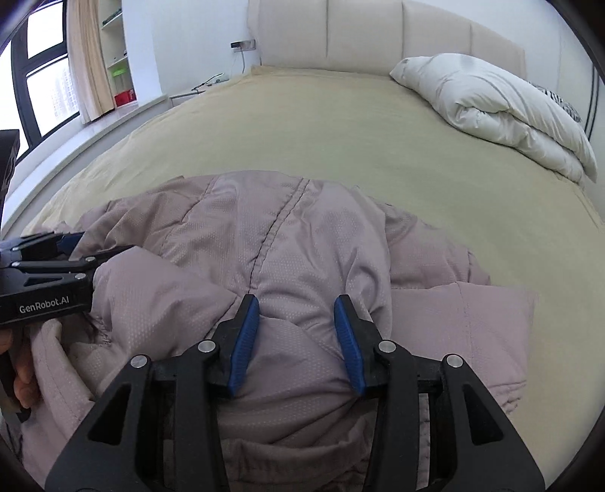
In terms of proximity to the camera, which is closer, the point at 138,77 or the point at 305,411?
the point at 305,411

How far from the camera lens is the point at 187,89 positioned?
1.552m

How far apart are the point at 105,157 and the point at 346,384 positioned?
2.820 ft

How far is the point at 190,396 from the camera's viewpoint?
0.051 meters

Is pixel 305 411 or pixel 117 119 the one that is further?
pixel 117 119

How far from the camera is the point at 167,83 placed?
140.2cm

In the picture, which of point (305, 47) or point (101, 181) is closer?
point (101, 181)

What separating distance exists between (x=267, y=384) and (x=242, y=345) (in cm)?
2.4

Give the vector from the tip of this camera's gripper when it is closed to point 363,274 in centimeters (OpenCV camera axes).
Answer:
(3.8, -1.9, -0.1)

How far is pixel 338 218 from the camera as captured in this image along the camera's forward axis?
16.0 cm

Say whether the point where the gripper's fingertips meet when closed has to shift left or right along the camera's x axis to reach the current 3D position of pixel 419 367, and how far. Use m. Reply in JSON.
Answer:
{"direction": "right", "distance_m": 0.044}

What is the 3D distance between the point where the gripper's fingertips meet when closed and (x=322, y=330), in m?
0.024

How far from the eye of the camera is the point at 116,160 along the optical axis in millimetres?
506

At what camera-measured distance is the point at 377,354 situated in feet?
0.234

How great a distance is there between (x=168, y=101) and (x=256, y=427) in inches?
83.00

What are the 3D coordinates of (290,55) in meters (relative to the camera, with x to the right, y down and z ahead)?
(-0.023, -1.241, 1.179)

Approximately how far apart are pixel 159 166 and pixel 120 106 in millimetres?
2081

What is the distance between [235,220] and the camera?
0.577ft

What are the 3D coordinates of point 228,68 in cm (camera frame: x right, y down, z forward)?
(-54.6, -144.1, 147.9)

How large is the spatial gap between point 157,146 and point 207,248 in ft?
1.837

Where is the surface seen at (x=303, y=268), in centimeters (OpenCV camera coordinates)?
(0.5, 1.4, 13.4)

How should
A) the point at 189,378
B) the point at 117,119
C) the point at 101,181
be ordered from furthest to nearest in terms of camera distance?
the point at 117,119
the point at 101,181
the point at 189,378

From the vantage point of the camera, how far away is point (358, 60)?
3.565 ft

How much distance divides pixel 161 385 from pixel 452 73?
37.80 inches

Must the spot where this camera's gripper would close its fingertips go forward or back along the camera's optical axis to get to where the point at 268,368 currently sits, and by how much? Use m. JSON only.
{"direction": "back", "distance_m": 0.037}

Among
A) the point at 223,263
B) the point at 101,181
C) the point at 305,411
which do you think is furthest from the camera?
the point at 101,181

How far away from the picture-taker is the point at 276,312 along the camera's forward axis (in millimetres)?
120
